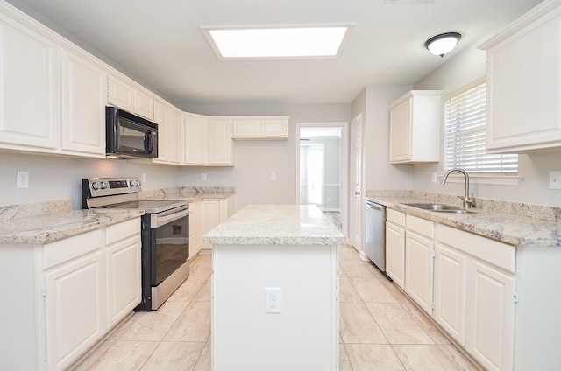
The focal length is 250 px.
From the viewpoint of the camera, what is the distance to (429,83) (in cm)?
308

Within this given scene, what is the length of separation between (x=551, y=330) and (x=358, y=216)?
263cm

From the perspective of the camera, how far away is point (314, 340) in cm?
130

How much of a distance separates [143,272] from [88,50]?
221cm

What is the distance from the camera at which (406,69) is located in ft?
9.70

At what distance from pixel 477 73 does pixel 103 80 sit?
3.34m

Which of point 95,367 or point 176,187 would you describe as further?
point 176,187

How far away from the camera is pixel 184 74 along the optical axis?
3.07 m

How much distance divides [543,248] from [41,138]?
2.90m

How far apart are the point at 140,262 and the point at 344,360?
181 cm

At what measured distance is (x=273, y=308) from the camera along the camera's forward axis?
1303mm

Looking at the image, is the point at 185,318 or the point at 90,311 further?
the point at 185,318

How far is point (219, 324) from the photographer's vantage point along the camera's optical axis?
1.31 m

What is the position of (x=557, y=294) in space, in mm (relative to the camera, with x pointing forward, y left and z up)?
(1229, -1385, -545)

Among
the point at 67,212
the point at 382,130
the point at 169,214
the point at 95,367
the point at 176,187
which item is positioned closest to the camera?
the point at 95,367

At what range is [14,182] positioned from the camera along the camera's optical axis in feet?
5.50

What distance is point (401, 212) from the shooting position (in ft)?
8.09

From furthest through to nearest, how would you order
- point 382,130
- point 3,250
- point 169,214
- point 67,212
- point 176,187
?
point 176,187, point 382,130, point 169,214, point 67,212, point 3,250

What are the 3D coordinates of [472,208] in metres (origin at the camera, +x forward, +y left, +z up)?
(2.26, -1.76, -0.21)

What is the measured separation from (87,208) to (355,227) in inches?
139

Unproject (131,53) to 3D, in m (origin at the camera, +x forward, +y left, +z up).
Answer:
(2.55, 1.54, 1.37)

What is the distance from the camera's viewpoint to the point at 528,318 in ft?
4.04
